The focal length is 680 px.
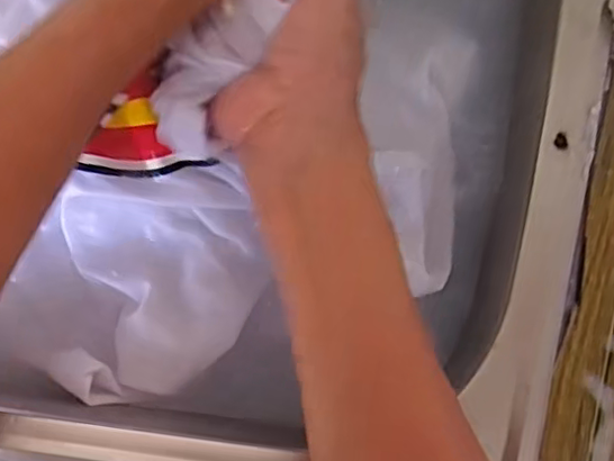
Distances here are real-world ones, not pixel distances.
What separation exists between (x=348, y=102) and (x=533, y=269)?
0.14 m

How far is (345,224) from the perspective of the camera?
12.15 inches

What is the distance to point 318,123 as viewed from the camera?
309mm

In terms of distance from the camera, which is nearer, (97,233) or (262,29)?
(262,29)

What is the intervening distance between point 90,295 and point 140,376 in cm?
5.1

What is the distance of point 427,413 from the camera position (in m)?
0.28

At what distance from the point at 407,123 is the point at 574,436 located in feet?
0.64

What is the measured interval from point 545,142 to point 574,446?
0.533 ft

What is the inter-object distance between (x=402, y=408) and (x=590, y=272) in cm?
14.5

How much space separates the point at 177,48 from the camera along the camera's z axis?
0.35 m

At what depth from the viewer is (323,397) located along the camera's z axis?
303 mm

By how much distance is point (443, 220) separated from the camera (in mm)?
407

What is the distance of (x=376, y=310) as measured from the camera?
30.1cm

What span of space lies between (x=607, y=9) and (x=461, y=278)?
6.03 inches

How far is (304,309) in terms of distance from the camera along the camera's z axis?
1.016ft

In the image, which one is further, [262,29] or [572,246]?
[572,246]

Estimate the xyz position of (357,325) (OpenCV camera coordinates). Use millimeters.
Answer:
(22, 44, 301)

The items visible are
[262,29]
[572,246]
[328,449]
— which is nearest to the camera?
[328,449]

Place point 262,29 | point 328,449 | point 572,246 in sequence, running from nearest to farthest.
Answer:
point 328,449 < point 262,29 < point 572,246

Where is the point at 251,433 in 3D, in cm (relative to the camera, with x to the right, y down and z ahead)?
(-4.2, 15.5, 49.0)

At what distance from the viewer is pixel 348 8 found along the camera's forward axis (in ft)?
1.05

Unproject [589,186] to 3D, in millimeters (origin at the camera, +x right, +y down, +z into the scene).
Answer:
(147, -19, 369)
